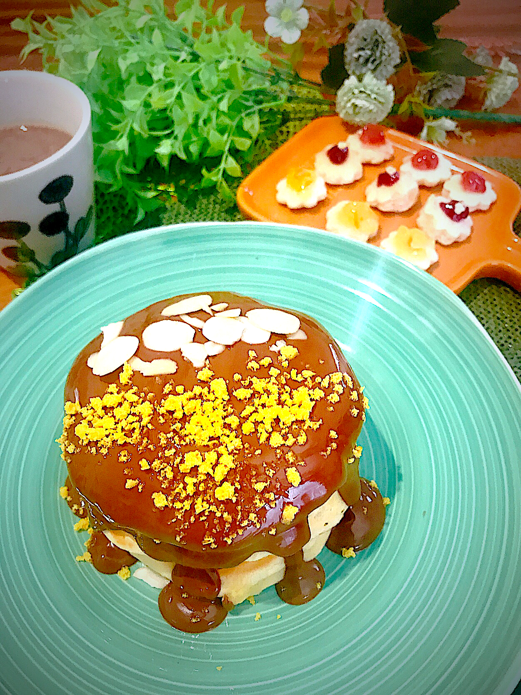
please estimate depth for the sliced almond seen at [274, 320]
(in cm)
Approximately 34.9 cm
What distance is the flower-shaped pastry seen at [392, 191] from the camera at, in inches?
Approximately 18.8 in
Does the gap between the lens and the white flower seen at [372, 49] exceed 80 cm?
No
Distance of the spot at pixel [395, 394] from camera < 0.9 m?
Yes
